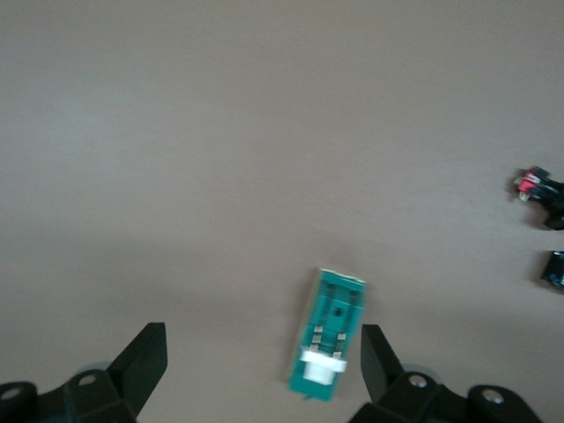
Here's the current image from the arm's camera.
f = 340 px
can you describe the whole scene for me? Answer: a black two-fingered gripper is over a plain greyish surface, with a small teal and white object near its fingers. over at the right edge there are a couple of small dark items, one with some red on it. the rest of the surface is mostly empty.
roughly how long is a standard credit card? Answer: it's about 8.6 centimetres long.
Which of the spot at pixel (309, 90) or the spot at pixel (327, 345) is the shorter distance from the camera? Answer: The nearer to the camera, of the spot at pixel (309, 90) and the spot at pixel (327, 345), is the spot at pixel (327, 345).
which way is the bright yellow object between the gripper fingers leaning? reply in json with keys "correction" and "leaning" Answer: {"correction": "the object between the fingers is teal with a white part, not yellow", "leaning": "its top tilts to the right"}
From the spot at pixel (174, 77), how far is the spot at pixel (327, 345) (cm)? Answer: Taking depth into account, the spot at pixel (174, 77) and the spot at pixel (327, 345) are 31.6 centimetres apart.
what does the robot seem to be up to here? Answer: probably reaching to pick up a small object
